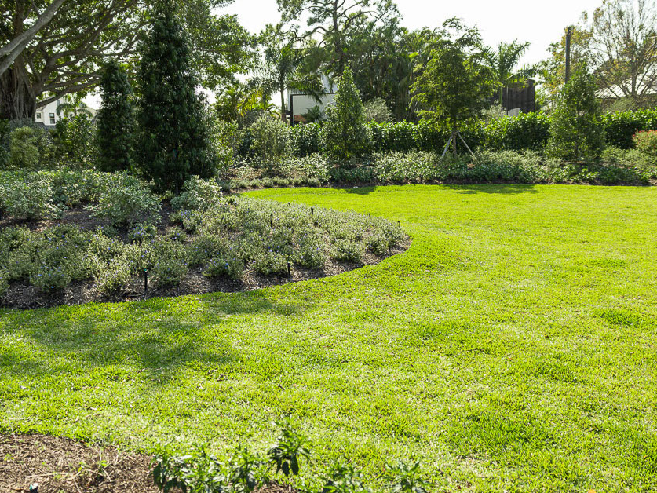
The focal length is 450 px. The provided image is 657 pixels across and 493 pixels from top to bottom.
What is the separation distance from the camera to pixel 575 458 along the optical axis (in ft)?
8.82

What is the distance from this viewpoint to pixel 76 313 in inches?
177

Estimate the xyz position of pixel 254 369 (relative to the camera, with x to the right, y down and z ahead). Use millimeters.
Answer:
(-593, 972, 3490)

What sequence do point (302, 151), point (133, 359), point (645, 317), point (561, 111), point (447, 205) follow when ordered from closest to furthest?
point (133, 359)
point (645, 317)
point (447, 205)
point (561, 111)
point (302, 151)

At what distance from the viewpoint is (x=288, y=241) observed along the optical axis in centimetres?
685

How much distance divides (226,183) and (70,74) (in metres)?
13.2

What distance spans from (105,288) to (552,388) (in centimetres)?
455

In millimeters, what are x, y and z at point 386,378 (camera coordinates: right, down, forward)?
(427, 1002, 3441)

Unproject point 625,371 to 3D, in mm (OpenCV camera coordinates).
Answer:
(2259, 959, 3656)

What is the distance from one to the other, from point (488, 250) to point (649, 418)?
4231 millimetres

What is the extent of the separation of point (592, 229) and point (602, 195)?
464cm

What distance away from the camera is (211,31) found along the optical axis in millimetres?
18767

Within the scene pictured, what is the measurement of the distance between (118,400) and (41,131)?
18.5m

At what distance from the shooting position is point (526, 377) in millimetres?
3529

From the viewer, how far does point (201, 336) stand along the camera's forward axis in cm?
403

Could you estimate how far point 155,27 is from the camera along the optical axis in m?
9.42

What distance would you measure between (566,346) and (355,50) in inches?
1217

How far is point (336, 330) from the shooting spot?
4304 millimetres

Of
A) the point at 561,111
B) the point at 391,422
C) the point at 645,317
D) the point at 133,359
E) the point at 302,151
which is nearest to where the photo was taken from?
the point at 391,422

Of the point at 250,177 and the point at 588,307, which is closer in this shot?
the point at 588,307

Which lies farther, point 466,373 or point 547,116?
point 547,116

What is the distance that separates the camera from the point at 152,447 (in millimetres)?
2459

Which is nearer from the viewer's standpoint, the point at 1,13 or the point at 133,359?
the point at 133,359
